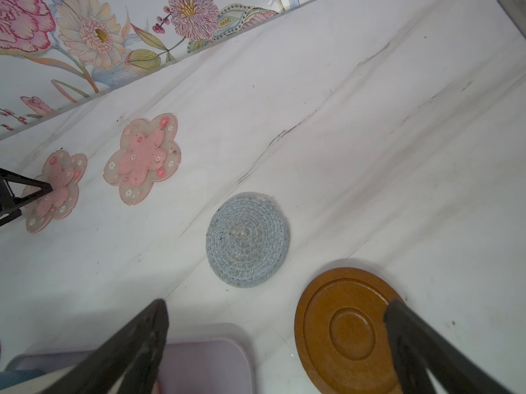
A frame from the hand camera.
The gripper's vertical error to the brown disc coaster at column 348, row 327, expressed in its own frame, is 120 mm down.
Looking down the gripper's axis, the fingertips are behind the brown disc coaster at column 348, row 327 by 68 mm.
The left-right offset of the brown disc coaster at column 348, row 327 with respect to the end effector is 73 mm right.
